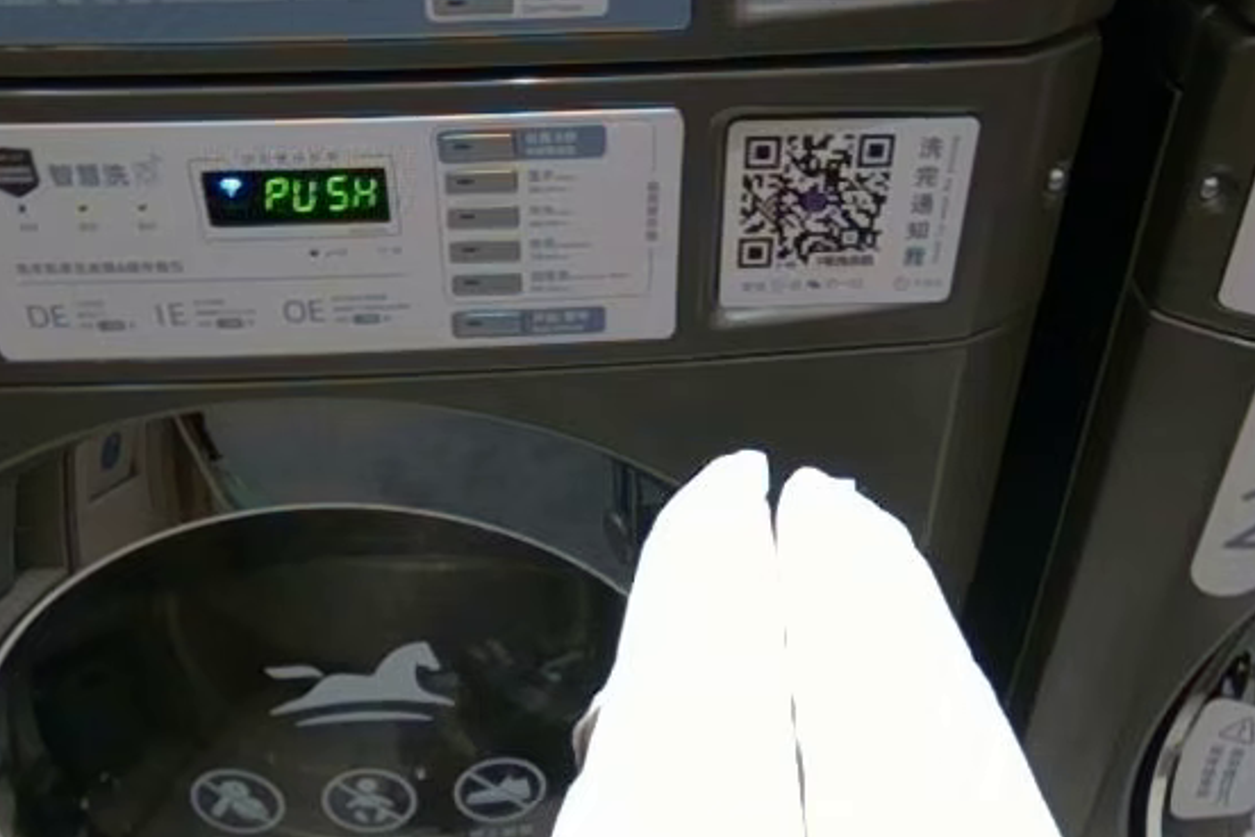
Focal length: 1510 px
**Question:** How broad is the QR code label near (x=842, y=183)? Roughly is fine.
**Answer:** Approximately 10 cm

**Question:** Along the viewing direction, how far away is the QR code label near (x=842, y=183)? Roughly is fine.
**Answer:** Approximately 60 cm

